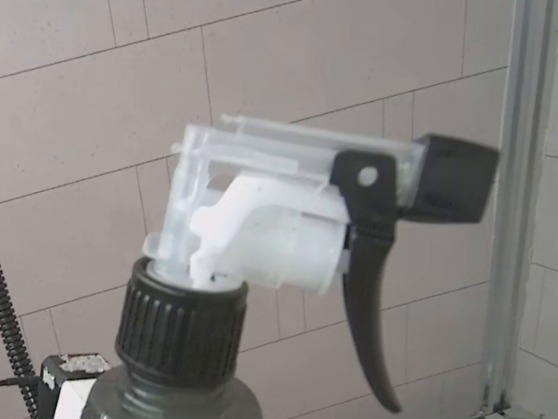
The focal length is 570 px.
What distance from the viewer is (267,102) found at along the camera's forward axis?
71.9cm

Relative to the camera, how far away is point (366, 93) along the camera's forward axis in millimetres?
773

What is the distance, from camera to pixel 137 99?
0.645 m

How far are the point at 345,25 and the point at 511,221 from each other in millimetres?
332

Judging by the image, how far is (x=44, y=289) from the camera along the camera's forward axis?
0.634 m

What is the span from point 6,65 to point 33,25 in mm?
46

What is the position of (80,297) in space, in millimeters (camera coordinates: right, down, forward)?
(-235, 96, 657)

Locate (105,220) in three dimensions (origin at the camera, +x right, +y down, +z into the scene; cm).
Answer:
(-20.0, 0.9, 65.4)

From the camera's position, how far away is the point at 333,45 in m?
0.740

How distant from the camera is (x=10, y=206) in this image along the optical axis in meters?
0.598

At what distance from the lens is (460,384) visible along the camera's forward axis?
3.131 ft

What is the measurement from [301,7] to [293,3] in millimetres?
11

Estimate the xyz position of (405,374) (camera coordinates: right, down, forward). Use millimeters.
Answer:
(171, 227, 906)

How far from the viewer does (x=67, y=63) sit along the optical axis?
602 millimetres

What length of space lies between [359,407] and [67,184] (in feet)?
1.733

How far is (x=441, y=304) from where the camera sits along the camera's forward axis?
0.902 meters

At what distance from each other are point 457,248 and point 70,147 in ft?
1.763
